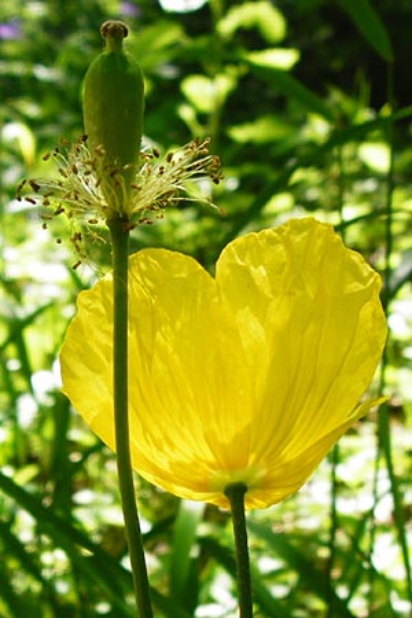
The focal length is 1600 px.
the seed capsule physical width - 0.8 centimeters
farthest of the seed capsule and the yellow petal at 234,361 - the yellow petal
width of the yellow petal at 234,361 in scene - 4.7 centimeters
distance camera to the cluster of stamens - 21.4 centimeters
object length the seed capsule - 2.5 centimeters
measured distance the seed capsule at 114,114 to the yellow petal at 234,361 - 5.1 centimeters
